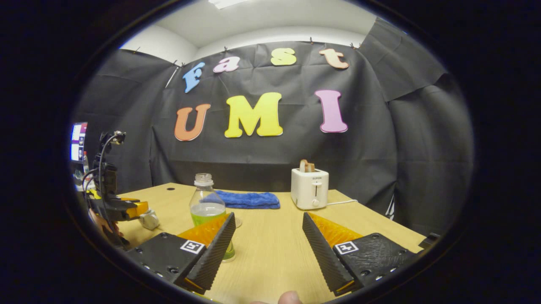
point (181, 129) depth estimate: 84.9 cm.
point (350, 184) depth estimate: 64.8 cm.
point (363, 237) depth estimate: 6.3 cm.
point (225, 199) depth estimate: 54.0 cm.
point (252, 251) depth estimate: 23.4 cm.
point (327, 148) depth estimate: 67.2 cm.
